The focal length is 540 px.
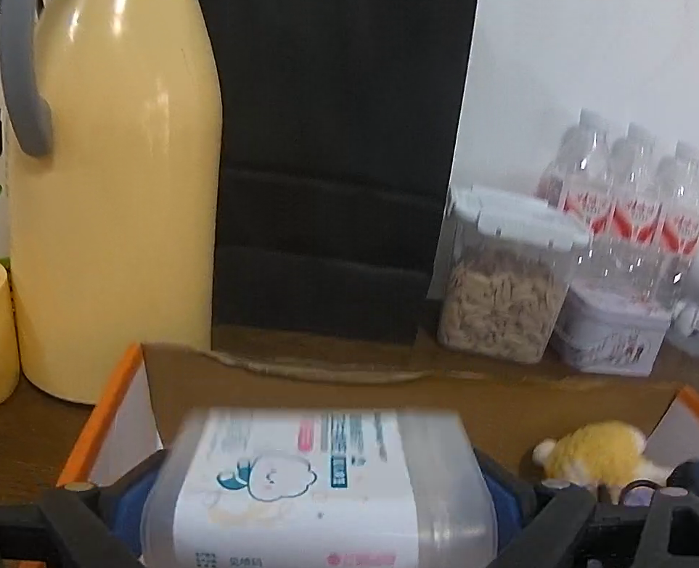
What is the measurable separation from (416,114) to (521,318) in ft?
0.608

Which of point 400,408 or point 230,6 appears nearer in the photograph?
point 400,408

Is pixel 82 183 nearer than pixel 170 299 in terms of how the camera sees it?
Yes

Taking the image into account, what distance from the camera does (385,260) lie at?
1.430ft

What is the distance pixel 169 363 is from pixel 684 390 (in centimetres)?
30.6

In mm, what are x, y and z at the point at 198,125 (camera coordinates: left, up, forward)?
(86, 92, 295)

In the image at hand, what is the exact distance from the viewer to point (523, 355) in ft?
1.480

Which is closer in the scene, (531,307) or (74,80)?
(74,80)

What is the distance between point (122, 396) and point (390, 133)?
0.278m

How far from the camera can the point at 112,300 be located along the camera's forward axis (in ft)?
0.950

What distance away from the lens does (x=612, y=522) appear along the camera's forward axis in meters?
0.086

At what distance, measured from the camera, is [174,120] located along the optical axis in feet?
0.918

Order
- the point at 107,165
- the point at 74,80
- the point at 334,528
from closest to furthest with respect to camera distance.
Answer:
the point at 334,528
the point at 74,80
the point at 107,165

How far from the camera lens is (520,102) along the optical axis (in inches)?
19.96

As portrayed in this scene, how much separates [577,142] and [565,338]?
199mm

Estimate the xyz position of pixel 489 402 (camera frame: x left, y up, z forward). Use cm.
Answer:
(-7.7, -6.3, 28.3)

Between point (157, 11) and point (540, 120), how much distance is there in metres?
0.393

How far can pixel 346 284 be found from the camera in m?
0.440

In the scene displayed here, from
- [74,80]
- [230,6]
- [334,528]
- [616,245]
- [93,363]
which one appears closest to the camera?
[334,528]

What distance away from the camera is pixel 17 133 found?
229mm

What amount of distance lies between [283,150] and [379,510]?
348mm

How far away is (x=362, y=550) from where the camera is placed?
0.311 ft

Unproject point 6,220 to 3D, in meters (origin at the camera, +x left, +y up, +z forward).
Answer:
(0.273, 0.056, 0.371)
